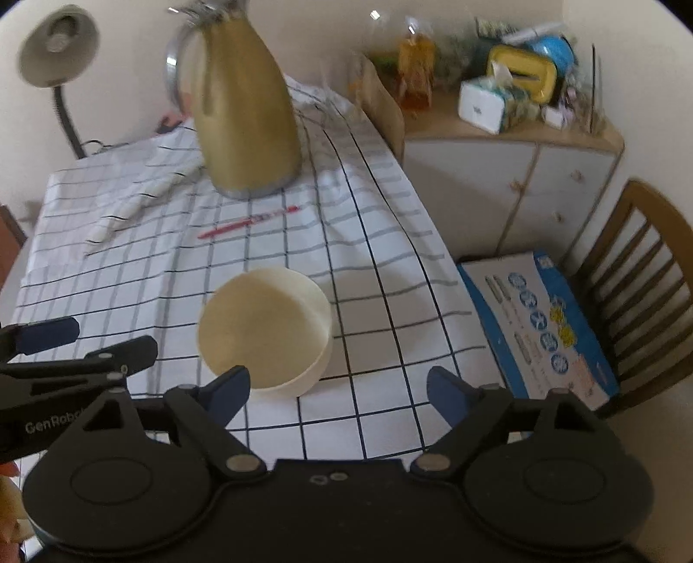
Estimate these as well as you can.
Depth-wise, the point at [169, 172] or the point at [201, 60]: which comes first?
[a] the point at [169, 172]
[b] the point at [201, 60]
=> [b] the point at [201, 60]
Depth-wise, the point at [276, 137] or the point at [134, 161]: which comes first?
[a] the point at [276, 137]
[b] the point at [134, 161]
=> [a] the point at [276, 137]
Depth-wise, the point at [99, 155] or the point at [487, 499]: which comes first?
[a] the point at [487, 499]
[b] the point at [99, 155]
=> [a] the point at [487, 499]
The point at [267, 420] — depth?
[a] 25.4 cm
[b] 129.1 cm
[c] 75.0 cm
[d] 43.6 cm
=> [a] 25.4 cm
